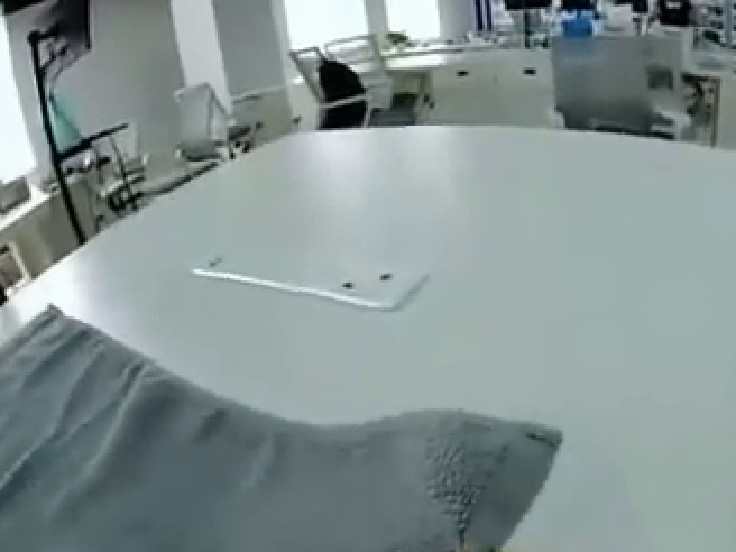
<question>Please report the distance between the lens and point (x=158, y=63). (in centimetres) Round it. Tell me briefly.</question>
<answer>Its depth is about 437 cm.</answer>
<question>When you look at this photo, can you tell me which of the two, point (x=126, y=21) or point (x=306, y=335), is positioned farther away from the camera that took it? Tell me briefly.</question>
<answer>Point (x=126, y=21), I'd say.</answer>
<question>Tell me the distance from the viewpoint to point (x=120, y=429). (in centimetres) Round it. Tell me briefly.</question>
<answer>The depth is 29 cm.</answer>
